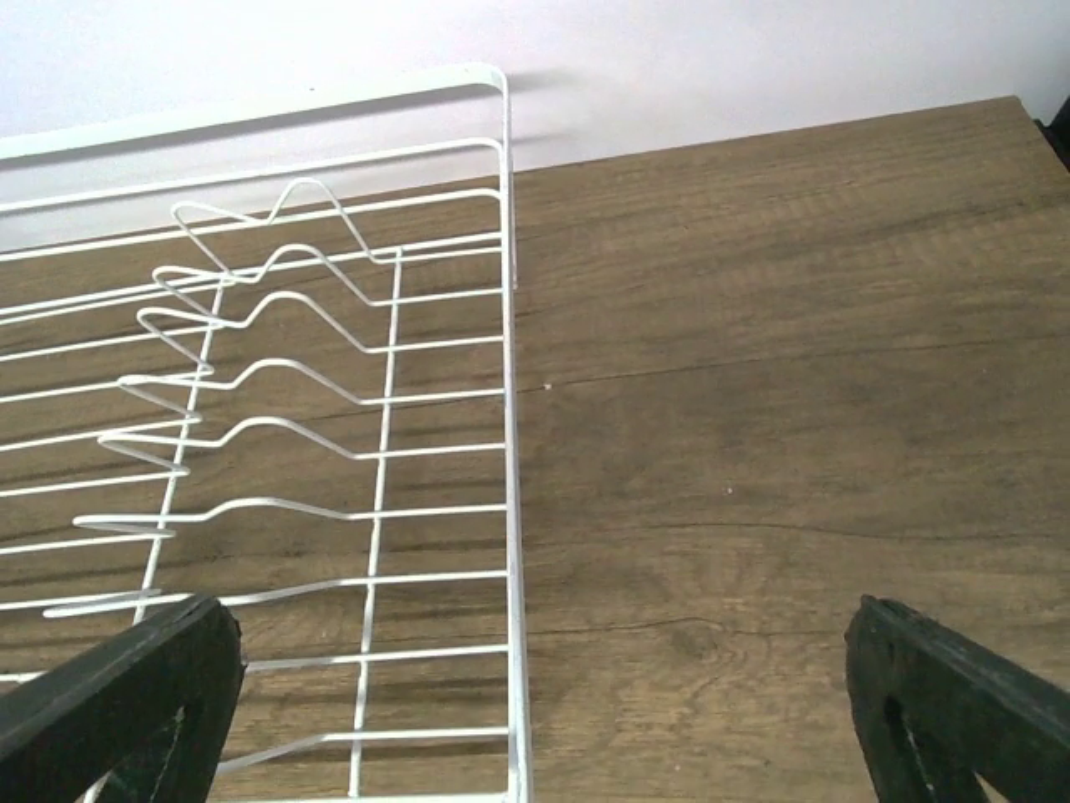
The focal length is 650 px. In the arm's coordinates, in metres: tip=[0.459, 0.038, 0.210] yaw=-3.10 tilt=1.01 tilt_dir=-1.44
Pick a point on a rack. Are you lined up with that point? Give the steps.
Rack: at (176, 305)
Going straight down, the gripper lands at: (606, 745)
Error right in the picture ~ -0.254 m
Error up in the picture ~ 0.242 m
Picture right, in the arm's axes = (cos(yaw), sin(yaw)) = (cos(-3.10), sin(-3.10)) = (-0.999, -0.042)
Picture up, in the arm's axes = (-sin(yaw), cos(yaw)) = (0.042, -0.999)
Move = error right * picture right + error up * picture up = -0.254 * (-0.999, -0.042) + 0.242 * (0.042, -0.999) = (0.264, -0.231) m
Goal = tip + move = (0.459, 0.038) + (0.264, -0.231) = (0.723, -0.193) m
Length of the move = sqrt(0.264**2 + (-0.231)**2) = 0.351 m
Lined up (within 0.02 m)? 0.351 >= 0.02, so no
